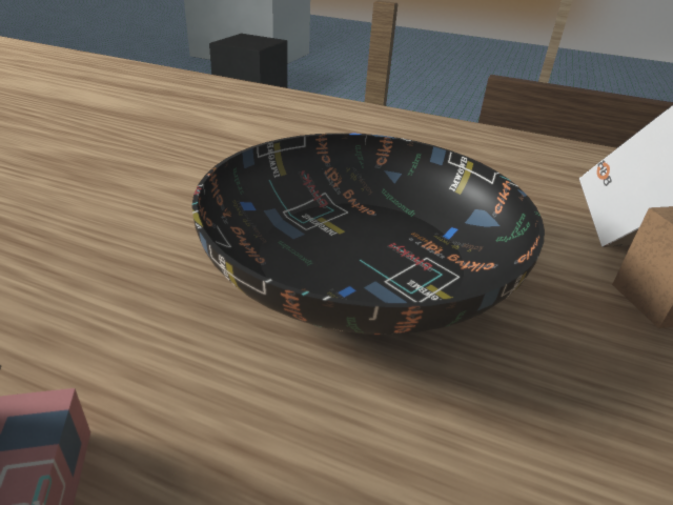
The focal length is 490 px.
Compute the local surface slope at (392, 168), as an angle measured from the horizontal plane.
53°
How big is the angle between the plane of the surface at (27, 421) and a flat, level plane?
0°
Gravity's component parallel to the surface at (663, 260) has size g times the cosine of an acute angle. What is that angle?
0°
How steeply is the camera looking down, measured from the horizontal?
34°
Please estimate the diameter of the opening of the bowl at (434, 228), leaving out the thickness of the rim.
164 mm
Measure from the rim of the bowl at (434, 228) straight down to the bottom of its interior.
35 mm
